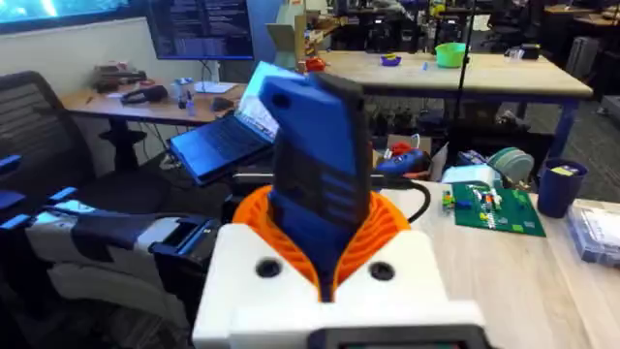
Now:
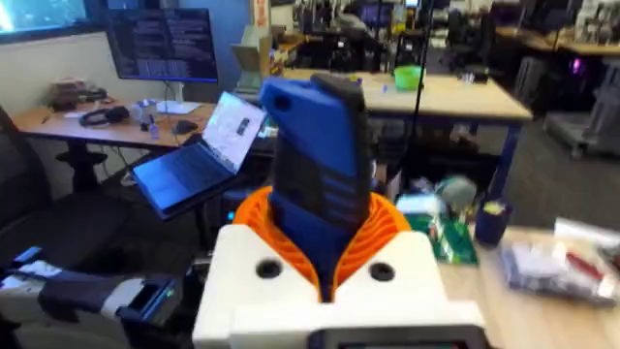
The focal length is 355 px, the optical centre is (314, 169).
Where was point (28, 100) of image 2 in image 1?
[74, 82]
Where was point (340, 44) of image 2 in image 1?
[377, 21]
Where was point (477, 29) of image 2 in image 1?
[523, 7]
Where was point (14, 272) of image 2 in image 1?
[48, 209]
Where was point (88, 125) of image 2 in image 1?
[129, 104]
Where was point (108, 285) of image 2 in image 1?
[141, 222]
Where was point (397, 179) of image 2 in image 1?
[444, 151]
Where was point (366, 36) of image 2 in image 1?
[404, 17]
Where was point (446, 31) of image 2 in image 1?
[487, 15]
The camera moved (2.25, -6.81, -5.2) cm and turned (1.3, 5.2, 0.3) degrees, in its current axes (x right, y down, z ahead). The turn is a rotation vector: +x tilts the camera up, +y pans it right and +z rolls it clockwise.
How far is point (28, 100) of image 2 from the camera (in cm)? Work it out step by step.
In image 1: (74, 82)
Lens distortion: small
With the camera's turn undone = (74, 82) rotated by (-1.3, -5.2, -0.3) degrees = (25, 86)
Parallax in y = 86 − 100 = -14 px
Pixels from centre = 86 − 169 = -83 px
Depth = (focal length × move down − pixels from centre × move ahead) ÷ parallax = (355 × (-6.81) − (-83) × (-5.2)) ÷ (-14) = (-2417.55 − 431.6) ÷ (-14) = -2849.15 ÷ (-14) = 203.5 cm
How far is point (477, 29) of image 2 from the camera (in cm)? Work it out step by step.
In image 1: (523, 7)
Lens distortion: small
With the camera's turn undone = (523, 7) rotated by (-1.3, -5.2, -0.3) degrees = (479, 23)
Parallax in y = 23 − 29 = -6 px, too small to triangulate
Estimated depth ≈ 653.1 cm
